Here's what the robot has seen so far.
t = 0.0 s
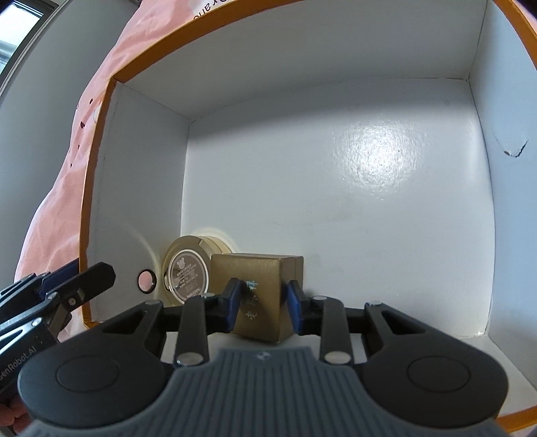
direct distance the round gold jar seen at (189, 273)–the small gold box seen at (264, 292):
9.7 cm
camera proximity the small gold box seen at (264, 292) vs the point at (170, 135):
the small gold box seen at (264, 292)
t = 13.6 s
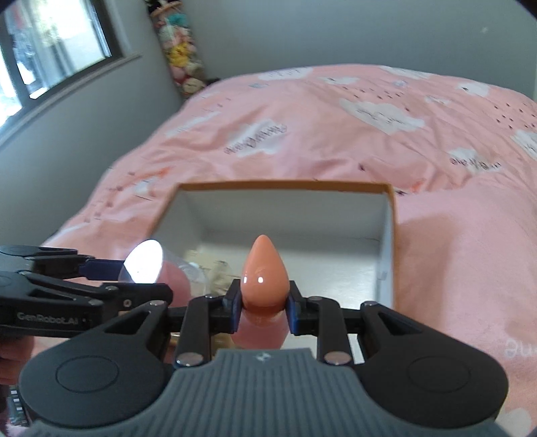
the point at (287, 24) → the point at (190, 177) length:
167.4 cm
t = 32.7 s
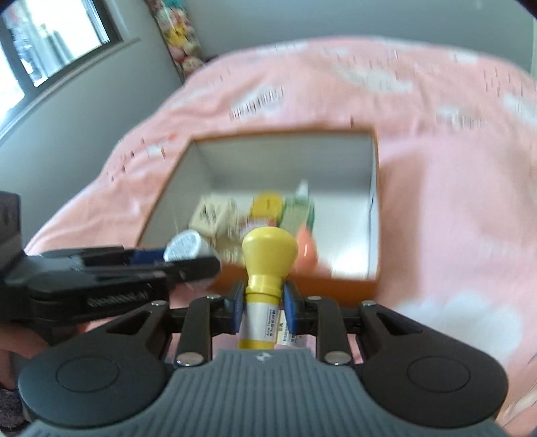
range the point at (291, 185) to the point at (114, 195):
34.1 cm
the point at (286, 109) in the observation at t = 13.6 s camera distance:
54.9 cm
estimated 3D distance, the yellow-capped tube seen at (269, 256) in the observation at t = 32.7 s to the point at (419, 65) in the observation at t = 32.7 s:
94.7 cm
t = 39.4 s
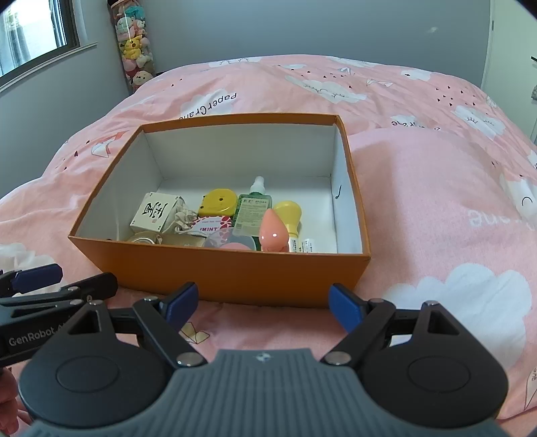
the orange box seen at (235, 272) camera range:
20.7 cm
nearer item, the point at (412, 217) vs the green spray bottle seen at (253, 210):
the point at (412, 217)
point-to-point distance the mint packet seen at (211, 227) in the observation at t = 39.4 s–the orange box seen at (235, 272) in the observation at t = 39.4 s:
12.4 cm
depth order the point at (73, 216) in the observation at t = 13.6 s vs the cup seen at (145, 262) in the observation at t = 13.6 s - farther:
the point at (73, 216) in the observation at t = 13.6 s
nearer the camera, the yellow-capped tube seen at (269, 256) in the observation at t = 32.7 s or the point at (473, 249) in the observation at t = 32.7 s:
the yellow-capped tube seen at (269, 256) in the observation at t = 32.7 s
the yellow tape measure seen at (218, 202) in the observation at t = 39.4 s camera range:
34.2 cm
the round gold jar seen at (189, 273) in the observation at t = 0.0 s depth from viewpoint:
21.0 cm
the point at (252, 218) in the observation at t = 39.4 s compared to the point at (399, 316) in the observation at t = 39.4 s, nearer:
the point at (399, 316) in the observation at t = 39.4 s
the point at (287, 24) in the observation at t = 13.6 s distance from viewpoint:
141.1 cm
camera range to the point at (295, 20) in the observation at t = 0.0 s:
10.8 cm
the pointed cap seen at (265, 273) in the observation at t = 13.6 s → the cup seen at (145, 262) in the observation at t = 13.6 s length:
10.9 cm
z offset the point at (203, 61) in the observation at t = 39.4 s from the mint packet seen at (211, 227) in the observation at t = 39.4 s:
138.1 cm
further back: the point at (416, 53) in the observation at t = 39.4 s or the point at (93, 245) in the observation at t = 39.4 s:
the point at (416, 53) in the observation at t = 39.4 s
